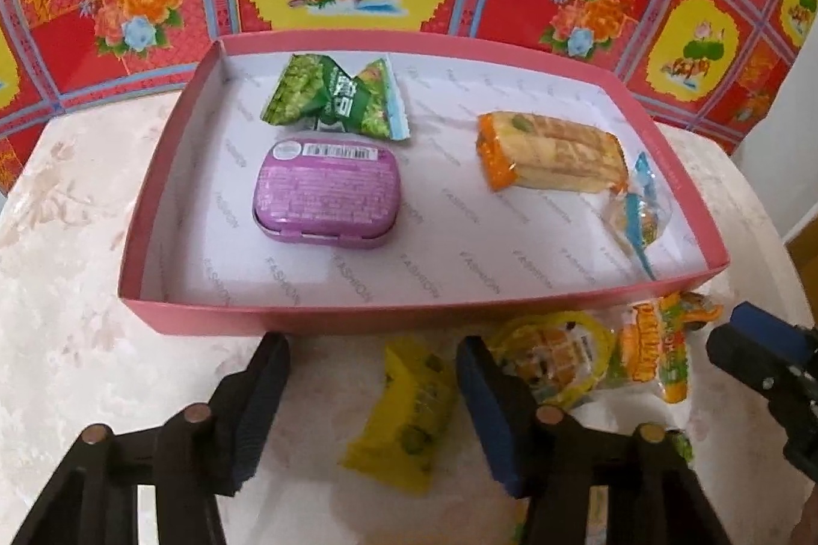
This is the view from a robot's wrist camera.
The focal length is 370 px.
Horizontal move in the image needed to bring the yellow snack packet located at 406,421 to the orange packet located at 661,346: right.
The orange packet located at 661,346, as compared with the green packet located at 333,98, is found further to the right in the image.
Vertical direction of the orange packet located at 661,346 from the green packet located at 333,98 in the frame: down
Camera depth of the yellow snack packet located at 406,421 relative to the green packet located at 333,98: closer.
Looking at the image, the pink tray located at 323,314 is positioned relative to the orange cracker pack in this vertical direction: down.
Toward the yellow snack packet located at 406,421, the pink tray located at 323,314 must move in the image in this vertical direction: down.
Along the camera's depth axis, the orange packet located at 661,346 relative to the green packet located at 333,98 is closer.
